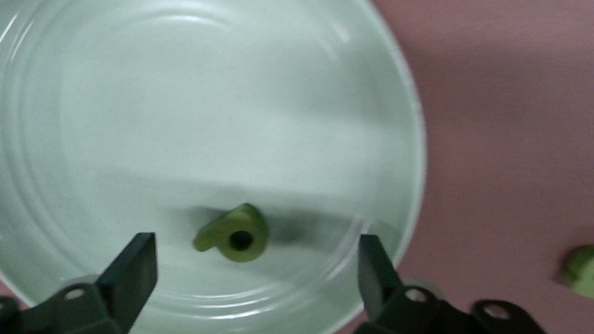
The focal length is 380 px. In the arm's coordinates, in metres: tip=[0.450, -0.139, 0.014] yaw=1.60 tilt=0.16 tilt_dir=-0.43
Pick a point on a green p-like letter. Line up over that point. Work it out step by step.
Green p-like letter: at (239, 233)
Spot straight below the gripper: (259, 248)
Error right in the picture ≈ -0.010 m
Error up in the picture ≈ 0.003 m
Picture right, in the arm's axes = (cos(yaw), sin(yaw)) = (cos(1.60), sin(1.60)) = (-0.029, 1.000)
Picture up, in the arm's axes = (-sin(yaw), cos(yaw)) = (-1.000, -0.029)
Move = error right × picture right + error up × picture up = -0.010 × (-0.029, 1.000) + 0.003 × (-1.000, -0.029) = (-0.003, -0.010) m
New position = tip + move = (0.450, -0.139) + (-0.003, -0.010) = (0.447, -0.149) m
Distance to move = √((-0.003)² + (-0.010)²) = 0.010 m
Lined up before moving (within 0.02 m)? 0.010 < 0.02, so yes
